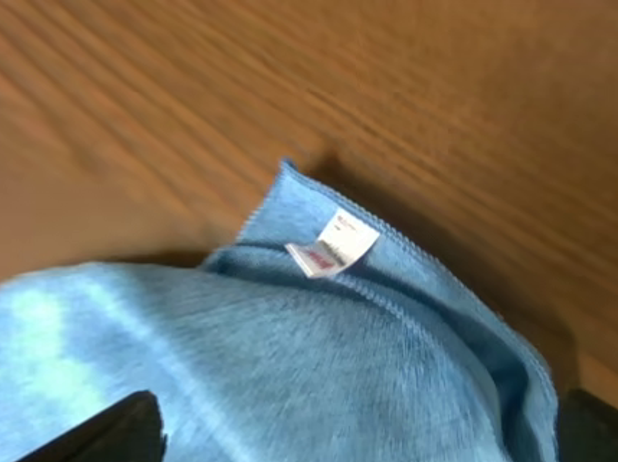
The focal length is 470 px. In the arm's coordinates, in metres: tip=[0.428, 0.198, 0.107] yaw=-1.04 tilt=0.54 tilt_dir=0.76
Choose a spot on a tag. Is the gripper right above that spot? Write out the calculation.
Tag: at (324, 258)
Where the gripper would land: (384, 365)
Gap right in the image ≈ -0.026 m
Gap up in the image ≈ 0.044 m
Image right, in the arm's axes = (cos(yaw), sin(yaw)) = (cos(-1.04), sin(-1.04)) = (0.506, -0.862)
Image up, in the arm's axes = (-sin(yaw), cos(yaw)) = (0.862, 0.506)
Move = gap right × image right + gap up × image up = -0.026 × (0.506, -0.862) + 0.044 × (0.862, 0.506) = (0.025, 0.045) m
Target = tip + move = (0.428, 0.198) + (0.025, 0.045) = (0.453, 0.243) m
Distance to move = √(0.025² + 0.045²) = 0.051 m
Lined up (within 0.02 m)? 0.051 ≥ 0.02, so no
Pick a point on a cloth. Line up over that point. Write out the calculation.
Cloth: at (350, 387)
Where the gripper would land: (384, 365)
Gap right in the image ≈ -0.013 m
Gap up in the image ≈ -0.009 m
Image right, in the arm's axes = (cos(yaw), sin(yaw)) = (cos(-1.04), sin(-1.04)) = (0.506, -0.862)
Image up, in the arm's axes = (-sin(yaw), cos(yaw)) = (0.862, 0.506)
Move = gap right × image right + gap up × image up = -0.013 × (0.506, -0.862) + (-0.009) × (0.862, 0.506) = (-0.014, 0.007) m
Target = tip + move = (0.428, 0.198) + (-0.014, 0.007) = (0.414, 0.205) m
Distance to move = √((-0.014)² + 0.007²) = 0.016 m
Lined up already (within 0.02 m)? 0.016 < 0.02, so yes
